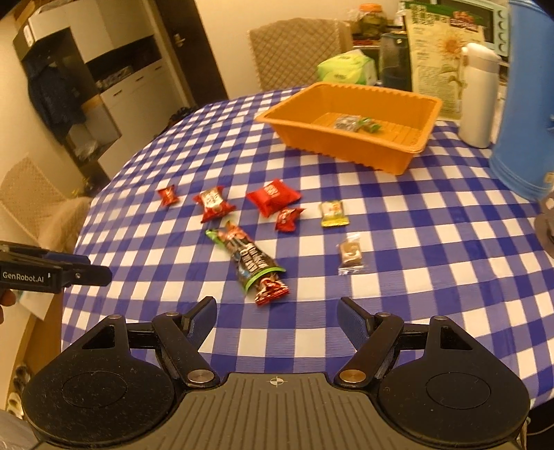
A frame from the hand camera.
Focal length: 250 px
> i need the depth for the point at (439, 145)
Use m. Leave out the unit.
0.355
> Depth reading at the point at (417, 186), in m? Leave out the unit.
0.311
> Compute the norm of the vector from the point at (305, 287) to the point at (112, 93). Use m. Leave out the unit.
2.574
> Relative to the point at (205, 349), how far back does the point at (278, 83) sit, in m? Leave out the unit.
0.866
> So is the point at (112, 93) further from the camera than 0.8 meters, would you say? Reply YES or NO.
YES
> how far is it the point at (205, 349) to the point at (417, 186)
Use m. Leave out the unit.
0.329
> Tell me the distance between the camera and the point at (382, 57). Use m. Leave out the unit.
0.455
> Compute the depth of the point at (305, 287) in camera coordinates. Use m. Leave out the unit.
0.257
